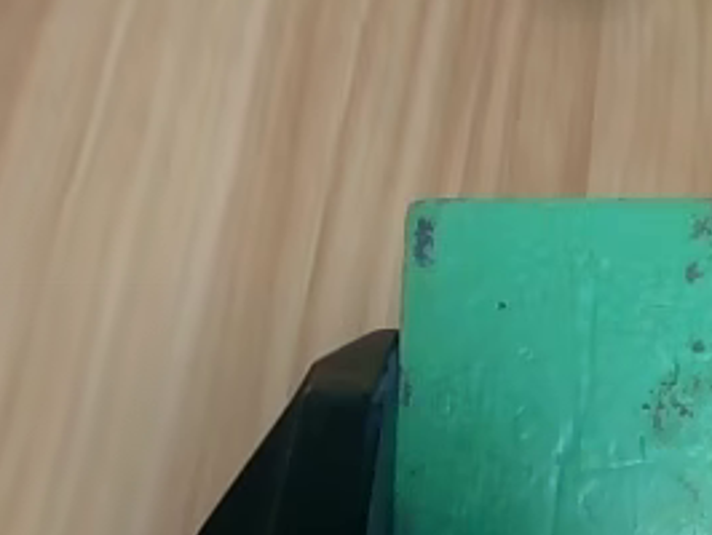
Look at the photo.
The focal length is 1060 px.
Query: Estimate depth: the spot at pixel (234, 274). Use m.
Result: Estimated at 0.243 meters.
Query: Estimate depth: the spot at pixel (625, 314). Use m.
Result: Estimated at 0.107 meters.
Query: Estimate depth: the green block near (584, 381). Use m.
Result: Estimated at 0.105 meters.
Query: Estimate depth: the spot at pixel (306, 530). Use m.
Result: Estimated at 0.085 meters.
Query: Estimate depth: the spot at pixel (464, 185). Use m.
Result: Estimated at 0.242 meters.
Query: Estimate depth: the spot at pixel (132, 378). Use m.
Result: Estimated at 0.236 meters.
